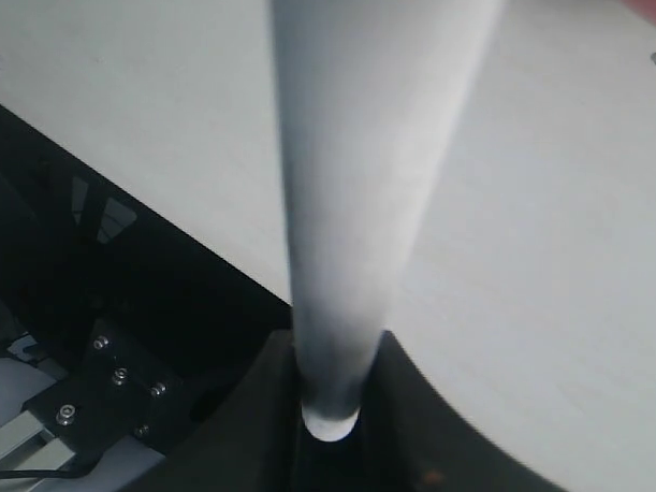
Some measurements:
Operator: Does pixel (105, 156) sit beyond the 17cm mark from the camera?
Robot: yes
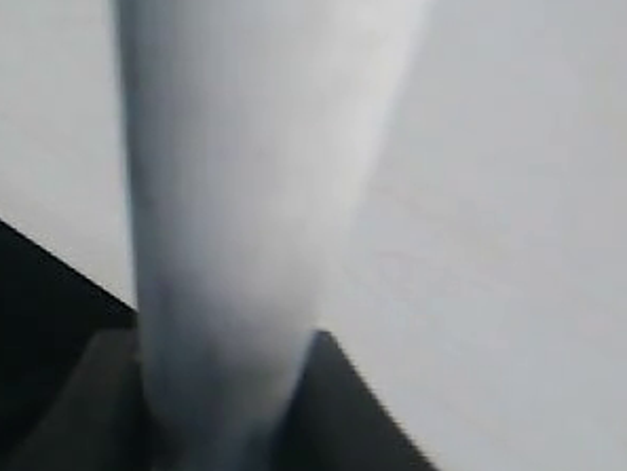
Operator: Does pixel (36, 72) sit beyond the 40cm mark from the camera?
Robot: no
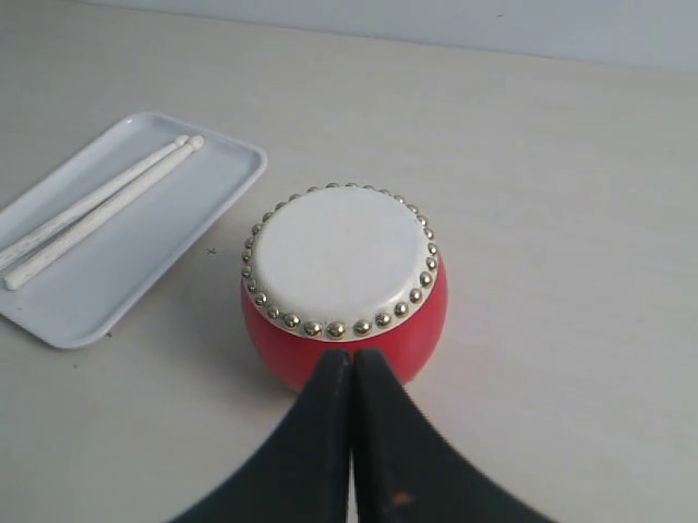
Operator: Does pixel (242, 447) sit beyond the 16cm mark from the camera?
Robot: yes
